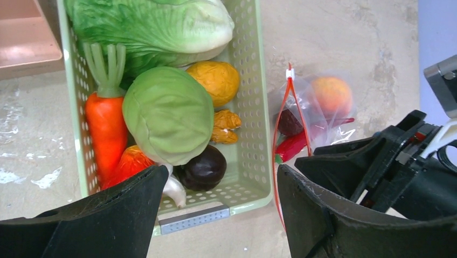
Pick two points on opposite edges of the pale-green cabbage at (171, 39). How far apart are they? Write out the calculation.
Physical span ≈ 16.2 cm
Opposite edges: (78, 39), (231, 39)
Span in the image = 231 − 78 = 153 px
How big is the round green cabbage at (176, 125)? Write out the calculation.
Physical span ≈ 9.1 cm
Opposite edges: (141, 74), (197, 155)
Span in the image = √((197 − 141)² + (155 − 74)²) = 98 px
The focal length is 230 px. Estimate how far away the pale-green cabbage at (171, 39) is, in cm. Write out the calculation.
Distance = focal length × physical span / span in the image = 230 × 16.2 / 153 = 24.4 cm
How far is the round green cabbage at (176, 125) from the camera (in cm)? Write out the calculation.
Distance = focal length × physical span / span in the image = 230 × 9.1 / 98 = 21.4 cm
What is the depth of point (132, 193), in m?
0.099
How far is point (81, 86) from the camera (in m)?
0.231
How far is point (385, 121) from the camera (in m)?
0.532
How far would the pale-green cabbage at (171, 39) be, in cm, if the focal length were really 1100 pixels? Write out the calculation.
Distance = focal length × physical span / span in the image = 1100 × 16.2 / 153 = 116.5 cm
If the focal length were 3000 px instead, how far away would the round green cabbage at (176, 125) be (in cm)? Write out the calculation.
Distance = focal length × physical span / span in the image = 3000 × 9.1 / 98 = 278.6 cm
